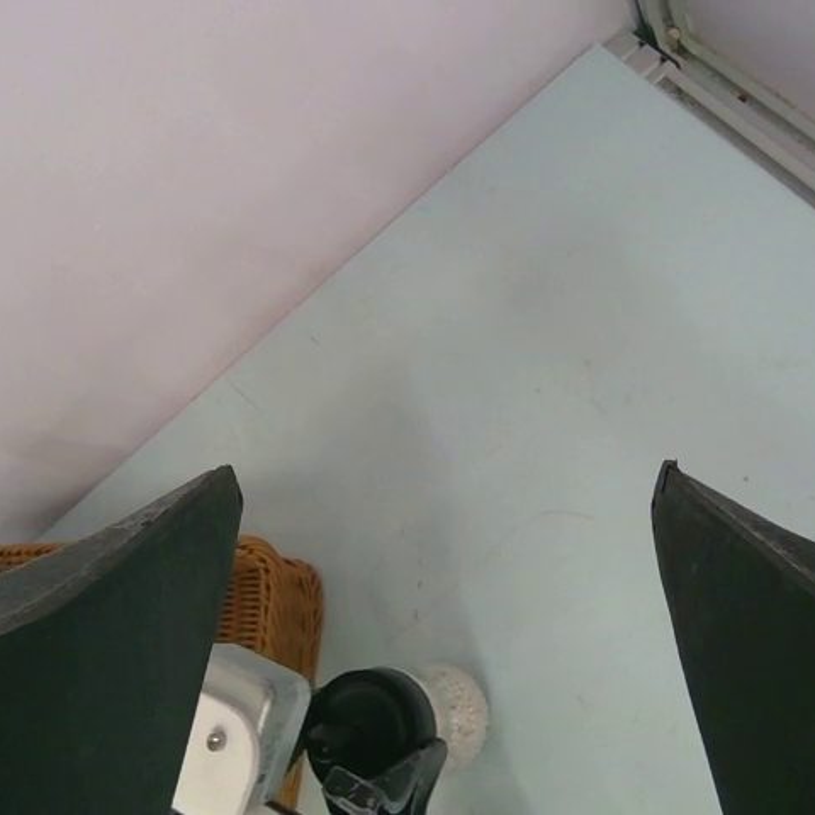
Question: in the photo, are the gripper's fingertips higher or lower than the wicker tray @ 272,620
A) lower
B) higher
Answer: B

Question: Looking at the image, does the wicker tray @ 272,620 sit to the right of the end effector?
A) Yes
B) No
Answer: B

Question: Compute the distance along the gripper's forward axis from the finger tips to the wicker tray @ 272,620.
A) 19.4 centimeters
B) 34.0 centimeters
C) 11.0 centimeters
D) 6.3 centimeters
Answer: C

